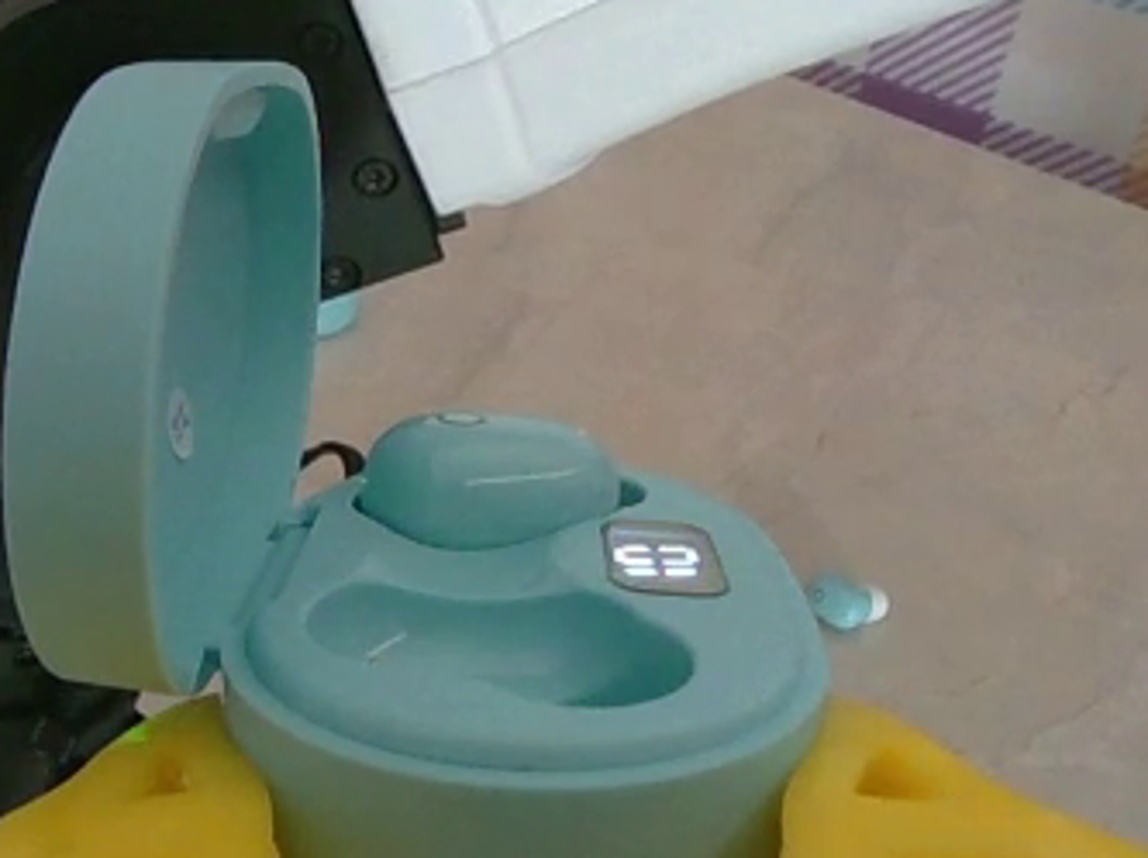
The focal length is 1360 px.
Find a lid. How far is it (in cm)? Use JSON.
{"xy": [170, 267], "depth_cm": 6.8}
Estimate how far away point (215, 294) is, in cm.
10.0
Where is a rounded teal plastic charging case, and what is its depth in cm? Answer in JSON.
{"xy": [522, 666], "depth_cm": 9.0}
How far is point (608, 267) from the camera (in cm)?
63.3
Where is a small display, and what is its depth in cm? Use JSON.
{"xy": [667, 559], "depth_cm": 9.8}
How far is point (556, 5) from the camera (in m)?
0.189
